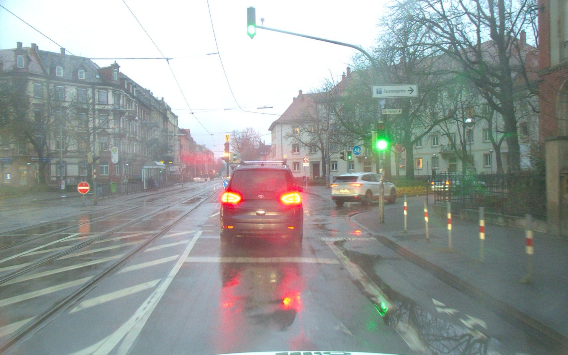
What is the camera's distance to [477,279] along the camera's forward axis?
6.84 meters

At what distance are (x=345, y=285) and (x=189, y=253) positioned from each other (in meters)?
3.78

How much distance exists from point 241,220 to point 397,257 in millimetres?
3121

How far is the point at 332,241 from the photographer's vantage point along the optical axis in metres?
11.5

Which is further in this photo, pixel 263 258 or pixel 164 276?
pixel 263 258

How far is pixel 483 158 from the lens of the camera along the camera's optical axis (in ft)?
199

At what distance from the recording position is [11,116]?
42.0m

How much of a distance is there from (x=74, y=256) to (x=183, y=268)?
20.4m

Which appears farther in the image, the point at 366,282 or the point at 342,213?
the point at 342,213

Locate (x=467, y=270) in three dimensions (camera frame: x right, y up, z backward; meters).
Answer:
(2.80, -1.43, -7.48)

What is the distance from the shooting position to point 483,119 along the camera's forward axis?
60.2m

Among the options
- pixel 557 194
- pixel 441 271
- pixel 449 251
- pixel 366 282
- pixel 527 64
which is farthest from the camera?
pixel 527 64

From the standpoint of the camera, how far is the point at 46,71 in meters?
71.6

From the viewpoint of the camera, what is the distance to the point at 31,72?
2733 inches

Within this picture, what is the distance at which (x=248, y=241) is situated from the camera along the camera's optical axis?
31.7 feet

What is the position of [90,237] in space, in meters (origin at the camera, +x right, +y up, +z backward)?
(-10.83, -3.29, -26.16)

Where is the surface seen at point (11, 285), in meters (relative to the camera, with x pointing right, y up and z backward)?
(-3.92, -1.50, -6.78)

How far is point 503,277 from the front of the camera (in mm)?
6799

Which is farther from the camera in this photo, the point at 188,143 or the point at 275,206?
the point at 188,143

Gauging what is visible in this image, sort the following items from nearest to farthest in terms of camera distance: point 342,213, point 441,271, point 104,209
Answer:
point 441,271 → point 342,213 → point 104,209

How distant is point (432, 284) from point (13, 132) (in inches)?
1494

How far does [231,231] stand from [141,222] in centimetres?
1883

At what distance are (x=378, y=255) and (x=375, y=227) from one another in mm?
4949
